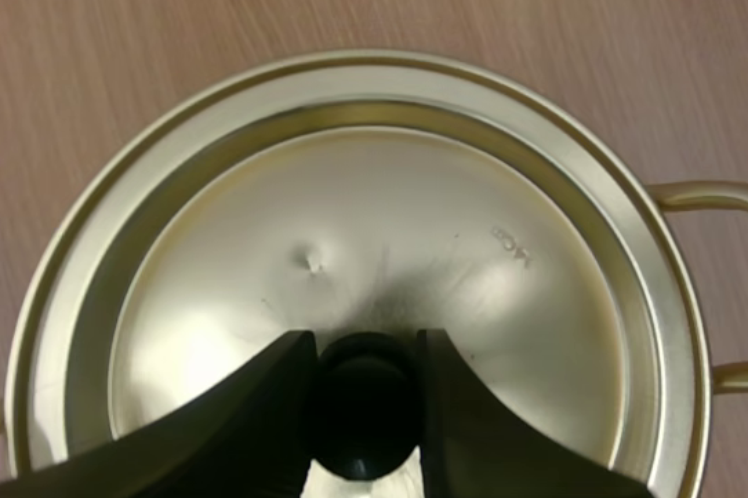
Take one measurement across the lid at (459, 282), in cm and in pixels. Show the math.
Actual size: about 16.4 cm
Endpoints: (50, 249), (694, 301)
Size in pixels = sqrt((694 - 50)^2 + (301 - 249)^2) = 646 px
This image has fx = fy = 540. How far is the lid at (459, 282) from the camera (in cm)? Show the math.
Depth = focal length * actual size / size in pixels = 540 * 16.4 / 646 = 13.7 cm
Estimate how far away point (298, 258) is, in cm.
14.4
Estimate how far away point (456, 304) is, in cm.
14.4
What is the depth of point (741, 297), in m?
0.213
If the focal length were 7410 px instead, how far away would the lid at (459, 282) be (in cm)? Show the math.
Depth = focal length * actual size / size in pixels = 7410 * 16.4 / 646 = 188.1 cm
